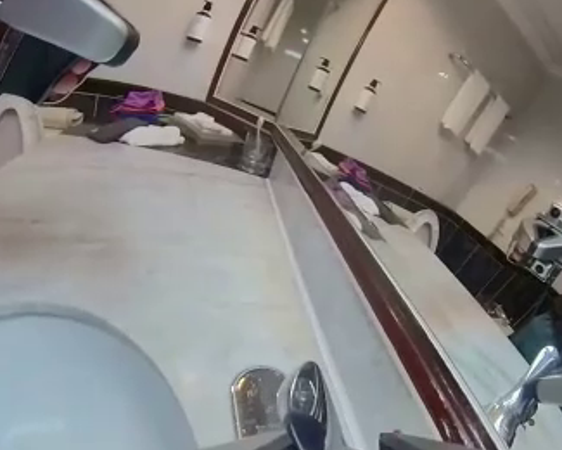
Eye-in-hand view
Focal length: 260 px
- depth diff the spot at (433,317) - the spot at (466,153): -0.905 m
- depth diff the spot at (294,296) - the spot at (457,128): -0.891 m
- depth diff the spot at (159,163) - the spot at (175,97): -0.462 m
